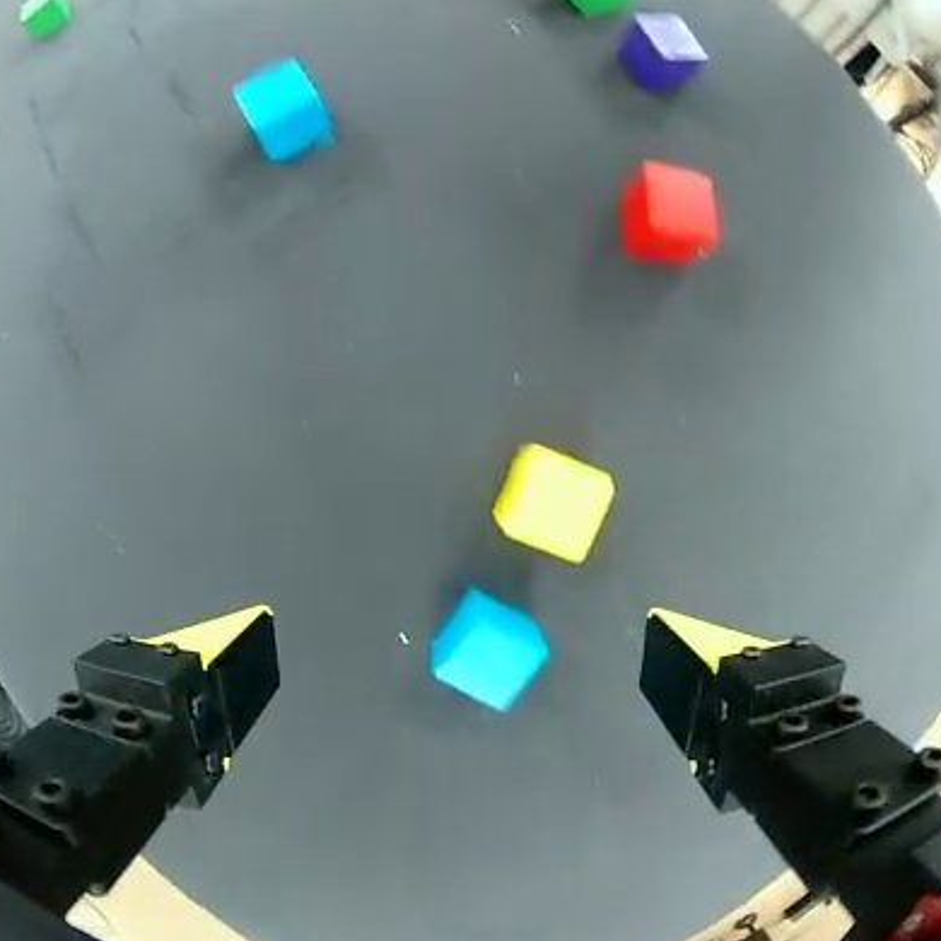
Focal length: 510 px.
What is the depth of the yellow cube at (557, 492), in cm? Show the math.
Real size ≈ 3.1 cm
Edges: (535, 546), (571, 459)
Size in the image = sqrt((571 - 535)^2 + (546 - 459)^2) = 94 px
Distance = focal length * real size / size in the image = 510 * 3.1 / 94 = 16.8 cm
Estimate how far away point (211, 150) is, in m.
0.195
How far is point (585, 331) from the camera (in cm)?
19.7
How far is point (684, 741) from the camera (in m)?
0.075
